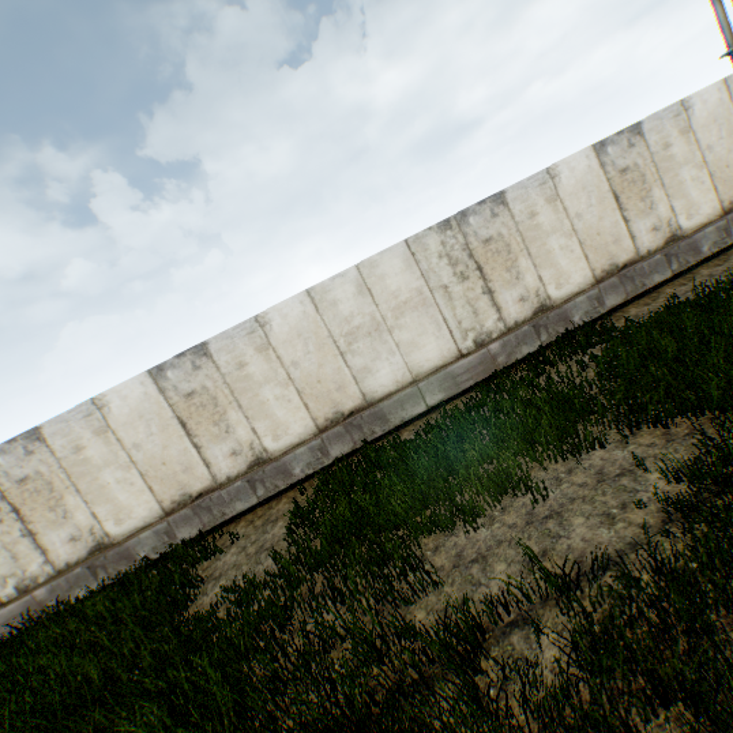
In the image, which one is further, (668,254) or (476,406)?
(668,254)

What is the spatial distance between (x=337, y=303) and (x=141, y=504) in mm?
5983

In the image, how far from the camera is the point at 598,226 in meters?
9.88

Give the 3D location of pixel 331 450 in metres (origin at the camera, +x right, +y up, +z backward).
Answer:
(-0.76, -1.83, -9.85)

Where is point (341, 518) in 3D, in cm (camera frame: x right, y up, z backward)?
(-37, -230, -682)

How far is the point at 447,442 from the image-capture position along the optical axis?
7.76 metres

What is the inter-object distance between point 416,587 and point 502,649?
138 centimetres

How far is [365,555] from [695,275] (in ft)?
32.0

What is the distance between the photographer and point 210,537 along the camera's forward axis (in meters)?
9.78

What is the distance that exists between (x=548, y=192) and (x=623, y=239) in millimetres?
2172

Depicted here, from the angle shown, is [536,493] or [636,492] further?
[536,493]

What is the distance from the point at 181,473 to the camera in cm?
959

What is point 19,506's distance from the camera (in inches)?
366

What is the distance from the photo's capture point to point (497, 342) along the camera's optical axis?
9946mm

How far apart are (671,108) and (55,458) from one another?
617 inches

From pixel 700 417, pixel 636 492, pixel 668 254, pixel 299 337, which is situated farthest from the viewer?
pixel 668 254

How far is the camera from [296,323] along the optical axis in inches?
370

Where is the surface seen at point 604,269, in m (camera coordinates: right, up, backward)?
(5.62, 2.33, -10.03)

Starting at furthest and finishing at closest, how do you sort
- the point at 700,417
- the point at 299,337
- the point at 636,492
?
the point at 299,337 > the point at 700,417 > the point at 636,492

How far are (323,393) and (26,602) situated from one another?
7.49 meters

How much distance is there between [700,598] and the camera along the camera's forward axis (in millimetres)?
3284

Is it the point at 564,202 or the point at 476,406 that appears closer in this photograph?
the point at 476,406

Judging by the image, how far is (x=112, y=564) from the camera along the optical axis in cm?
965
